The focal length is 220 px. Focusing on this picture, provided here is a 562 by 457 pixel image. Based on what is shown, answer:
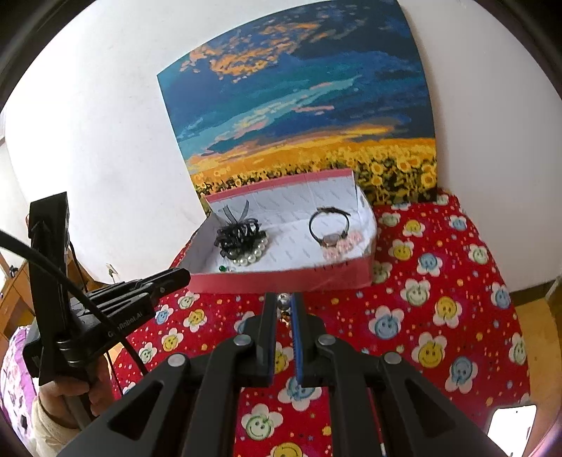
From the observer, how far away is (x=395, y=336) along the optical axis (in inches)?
7.22

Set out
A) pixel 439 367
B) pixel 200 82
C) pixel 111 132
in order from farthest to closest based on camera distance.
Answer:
1. pixel 111 132
2. pixel 200 82
3. pixel 439 367

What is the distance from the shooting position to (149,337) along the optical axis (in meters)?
0.27

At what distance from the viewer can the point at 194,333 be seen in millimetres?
259

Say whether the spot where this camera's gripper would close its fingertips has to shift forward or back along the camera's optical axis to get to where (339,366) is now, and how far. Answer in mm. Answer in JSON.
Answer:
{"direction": "back", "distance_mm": 70}

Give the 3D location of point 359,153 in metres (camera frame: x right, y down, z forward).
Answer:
(0.129, -0.149, 0.320)

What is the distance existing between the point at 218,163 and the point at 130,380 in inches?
16.56

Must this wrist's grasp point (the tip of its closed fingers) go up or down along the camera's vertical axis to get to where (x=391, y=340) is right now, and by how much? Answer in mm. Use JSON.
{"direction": "down", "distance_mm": 62}

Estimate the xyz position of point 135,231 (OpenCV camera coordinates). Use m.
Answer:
(-0.576, -0.048, 0.708)

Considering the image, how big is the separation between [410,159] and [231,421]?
1.283ft

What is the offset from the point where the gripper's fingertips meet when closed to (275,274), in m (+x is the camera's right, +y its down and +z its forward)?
(-0.008, -0.001, 0.114)

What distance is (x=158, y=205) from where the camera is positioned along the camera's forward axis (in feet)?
1.92

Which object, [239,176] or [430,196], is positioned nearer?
[430,196]

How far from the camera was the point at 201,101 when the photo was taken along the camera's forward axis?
32.7 cm

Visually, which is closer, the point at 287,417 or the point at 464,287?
the point at 287,417

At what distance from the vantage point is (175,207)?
0.57 metres

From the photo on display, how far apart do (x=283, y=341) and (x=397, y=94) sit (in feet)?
1.27

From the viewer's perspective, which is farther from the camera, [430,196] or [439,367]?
[430,196]

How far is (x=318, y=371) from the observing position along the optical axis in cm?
6.3

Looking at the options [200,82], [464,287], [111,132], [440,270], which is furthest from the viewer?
[111,132]

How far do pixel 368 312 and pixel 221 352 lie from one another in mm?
194

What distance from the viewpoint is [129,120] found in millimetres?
407

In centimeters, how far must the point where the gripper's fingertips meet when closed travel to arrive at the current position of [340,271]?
11.6

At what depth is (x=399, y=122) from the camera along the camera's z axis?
0.877ft

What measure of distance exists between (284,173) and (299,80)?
6.77 inches

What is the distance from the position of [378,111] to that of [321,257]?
249mm

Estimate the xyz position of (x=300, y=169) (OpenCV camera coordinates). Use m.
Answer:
(0.034, -0.131, 0.366)
